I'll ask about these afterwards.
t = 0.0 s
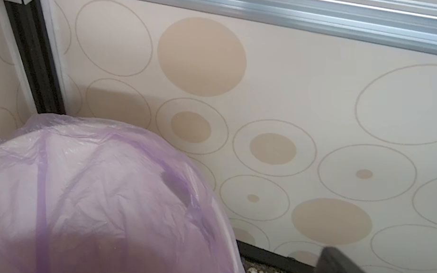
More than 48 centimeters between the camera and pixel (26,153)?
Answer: nope
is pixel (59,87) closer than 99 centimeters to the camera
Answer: yep
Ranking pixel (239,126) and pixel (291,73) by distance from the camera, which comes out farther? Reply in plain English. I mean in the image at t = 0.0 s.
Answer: Pixel (239,126), it's more distant.
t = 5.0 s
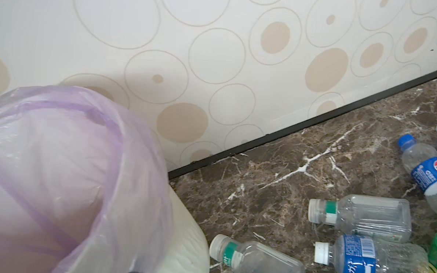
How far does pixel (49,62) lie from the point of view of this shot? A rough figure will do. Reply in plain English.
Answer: Approximately 43 centimeters.
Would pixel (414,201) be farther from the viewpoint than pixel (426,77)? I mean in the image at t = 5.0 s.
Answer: nope
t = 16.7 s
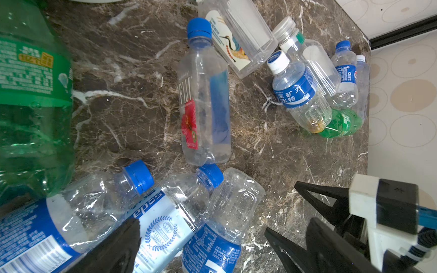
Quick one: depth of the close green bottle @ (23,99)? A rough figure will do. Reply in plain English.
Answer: About 11 centimeters.
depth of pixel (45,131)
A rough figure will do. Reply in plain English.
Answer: Pixel (45,131) sits about 13 centimeters away.
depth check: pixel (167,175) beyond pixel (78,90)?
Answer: yep
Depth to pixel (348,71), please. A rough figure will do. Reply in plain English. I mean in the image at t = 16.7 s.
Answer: Close to 38 centimeters.
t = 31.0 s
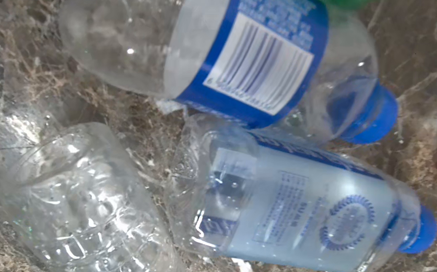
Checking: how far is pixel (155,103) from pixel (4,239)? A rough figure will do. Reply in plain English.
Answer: My estimate is 12 centimeters.
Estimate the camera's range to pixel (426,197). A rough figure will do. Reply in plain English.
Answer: That's 25 centimeters.
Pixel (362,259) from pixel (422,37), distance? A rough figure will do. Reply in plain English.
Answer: Close to 13 centimeters.
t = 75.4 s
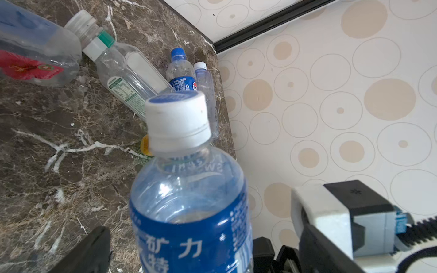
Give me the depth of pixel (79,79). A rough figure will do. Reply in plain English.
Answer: That's 25 centimeters.
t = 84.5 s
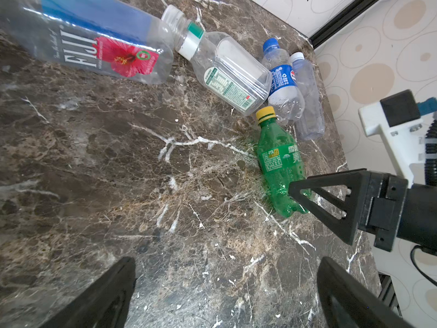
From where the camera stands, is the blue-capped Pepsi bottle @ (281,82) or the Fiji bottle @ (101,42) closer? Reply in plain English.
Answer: The Fiji bottle, by the look of it.
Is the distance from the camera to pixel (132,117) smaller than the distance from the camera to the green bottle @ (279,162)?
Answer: yep
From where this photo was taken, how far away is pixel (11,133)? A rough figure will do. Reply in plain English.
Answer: Approximately 15 centimeters.
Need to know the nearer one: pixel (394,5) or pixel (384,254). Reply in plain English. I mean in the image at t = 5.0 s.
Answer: Pixel (384,254) is closest.
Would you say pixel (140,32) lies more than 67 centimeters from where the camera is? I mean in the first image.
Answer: nope
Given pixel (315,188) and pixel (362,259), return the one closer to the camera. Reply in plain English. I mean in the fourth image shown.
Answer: Pixel (315,188).
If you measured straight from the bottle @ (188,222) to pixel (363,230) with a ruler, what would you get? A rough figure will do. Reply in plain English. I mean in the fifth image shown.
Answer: 9 centimeters or so.
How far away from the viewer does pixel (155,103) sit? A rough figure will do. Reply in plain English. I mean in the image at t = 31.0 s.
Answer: Roughly 15 centimeters.
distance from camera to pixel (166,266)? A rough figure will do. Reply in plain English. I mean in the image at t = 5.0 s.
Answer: That's 30 centimeters.
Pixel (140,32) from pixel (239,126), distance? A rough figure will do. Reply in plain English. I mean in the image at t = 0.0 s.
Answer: I get 17 centimeters.
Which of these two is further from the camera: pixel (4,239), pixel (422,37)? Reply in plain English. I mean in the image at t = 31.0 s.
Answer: Pixel (422,37) is further away.
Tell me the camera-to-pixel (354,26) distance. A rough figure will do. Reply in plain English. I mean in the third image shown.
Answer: Pixel (354,26) sits about 52 centimeters away.
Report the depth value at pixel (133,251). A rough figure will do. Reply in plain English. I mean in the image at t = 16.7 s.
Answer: Its depth is about 9 centimeters.
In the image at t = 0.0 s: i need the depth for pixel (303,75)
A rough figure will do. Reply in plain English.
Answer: 36 centimeters.
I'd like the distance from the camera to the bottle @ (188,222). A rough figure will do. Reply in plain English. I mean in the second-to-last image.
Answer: It's roughly 9 centimeters from the lens.
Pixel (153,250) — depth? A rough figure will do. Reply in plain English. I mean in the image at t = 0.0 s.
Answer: Roughly 35 centimeters from the viewpoint.
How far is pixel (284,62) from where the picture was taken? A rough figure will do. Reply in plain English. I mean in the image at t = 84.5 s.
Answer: Depth: 33 centimeters.
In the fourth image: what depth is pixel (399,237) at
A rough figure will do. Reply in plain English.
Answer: 16 centimeters or so.
